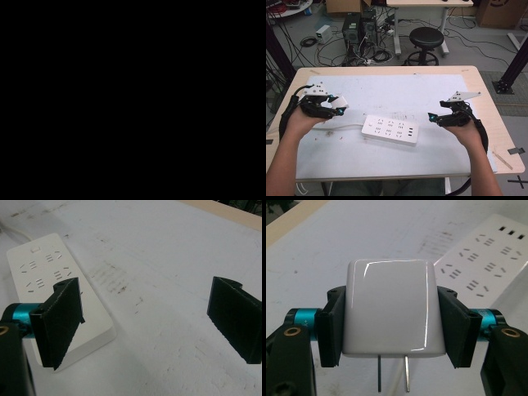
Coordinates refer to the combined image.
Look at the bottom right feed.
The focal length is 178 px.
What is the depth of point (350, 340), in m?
0.083
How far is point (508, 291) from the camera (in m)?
0.247
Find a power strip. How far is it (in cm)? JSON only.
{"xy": [487, 265], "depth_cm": 23.6}
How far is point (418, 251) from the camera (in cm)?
29.7
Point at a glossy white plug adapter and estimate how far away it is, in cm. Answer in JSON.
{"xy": [391, 308], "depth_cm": 8.4}
